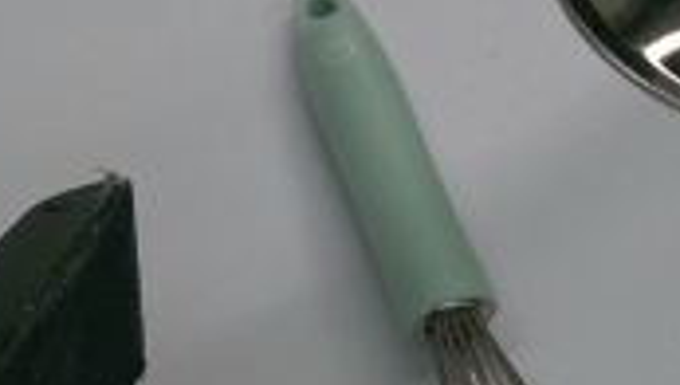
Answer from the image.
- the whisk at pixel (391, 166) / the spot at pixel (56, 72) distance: 4.2 in
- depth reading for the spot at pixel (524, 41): 10.7 in
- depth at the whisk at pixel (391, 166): 8.1 in
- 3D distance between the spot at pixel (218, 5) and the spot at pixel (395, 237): 4.4 in
